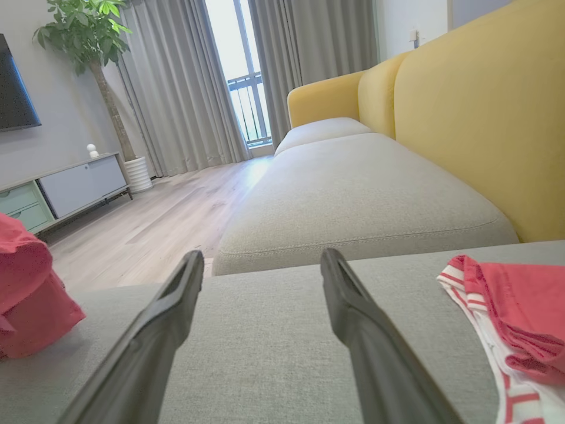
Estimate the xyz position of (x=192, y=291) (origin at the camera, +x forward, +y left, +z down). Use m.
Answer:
(0.088, 0.028, 0.025)

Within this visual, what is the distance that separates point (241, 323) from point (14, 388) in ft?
0.777

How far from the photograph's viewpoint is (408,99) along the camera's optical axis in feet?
3.864

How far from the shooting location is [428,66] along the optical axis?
943mm

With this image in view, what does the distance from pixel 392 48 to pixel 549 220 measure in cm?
251.7

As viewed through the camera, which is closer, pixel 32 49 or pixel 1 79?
pixel 1 79

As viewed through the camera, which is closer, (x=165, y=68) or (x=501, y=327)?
(x=501, y=327)

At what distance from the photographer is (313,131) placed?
76.91 inches

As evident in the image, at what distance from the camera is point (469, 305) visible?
0.791 ft

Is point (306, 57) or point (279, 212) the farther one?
point (306, 57)

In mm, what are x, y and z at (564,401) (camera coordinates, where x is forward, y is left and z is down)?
(148, -149, 100)

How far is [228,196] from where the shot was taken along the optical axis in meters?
2.253

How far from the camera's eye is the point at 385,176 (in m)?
0.719

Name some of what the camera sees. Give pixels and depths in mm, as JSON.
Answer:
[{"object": "yellow backrest", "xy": [516, 118], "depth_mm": 524}]

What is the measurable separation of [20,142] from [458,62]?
289.2 centimetres

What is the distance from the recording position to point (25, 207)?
1.791m

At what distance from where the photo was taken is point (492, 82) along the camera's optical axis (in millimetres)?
589

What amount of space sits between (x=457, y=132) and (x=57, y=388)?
901 mm
